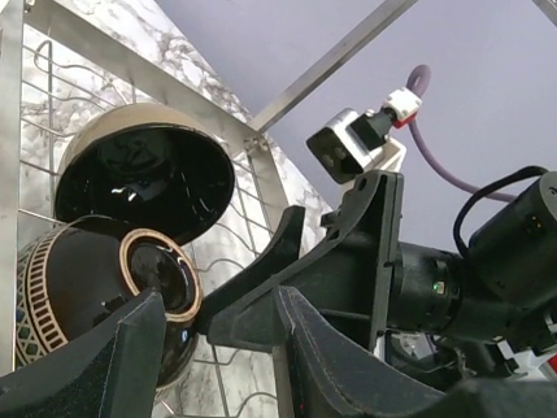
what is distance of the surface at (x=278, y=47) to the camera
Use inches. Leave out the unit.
30.8
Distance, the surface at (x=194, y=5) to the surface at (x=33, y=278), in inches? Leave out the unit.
25.4
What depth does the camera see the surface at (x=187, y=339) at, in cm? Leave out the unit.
26.2
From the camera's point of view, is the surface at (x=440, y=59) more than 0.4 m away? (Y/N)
Y
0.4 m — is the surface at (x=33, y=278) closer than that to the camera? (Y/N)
Y
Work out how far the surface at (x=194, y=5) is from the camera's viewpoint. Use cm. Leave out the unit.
77.4
